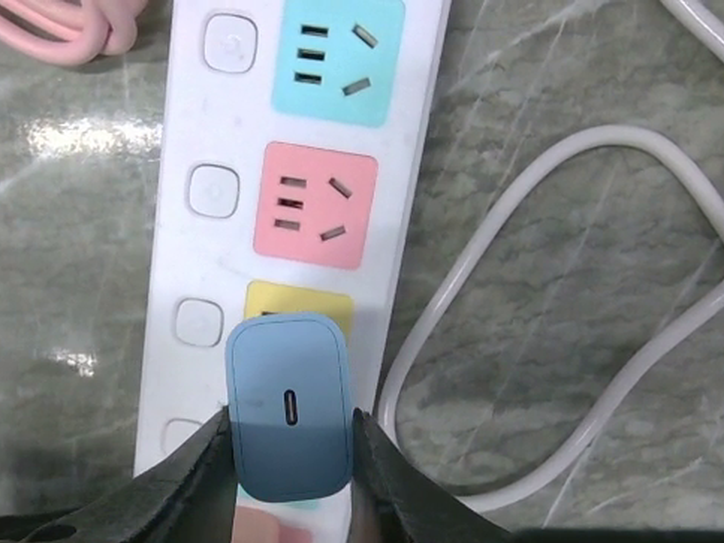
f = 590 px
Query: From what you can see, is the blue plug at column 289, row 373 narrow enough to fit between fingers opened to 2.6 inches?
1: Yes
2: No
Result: 1
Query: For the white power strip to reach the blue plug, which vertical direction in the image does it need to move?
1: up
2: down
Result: 2
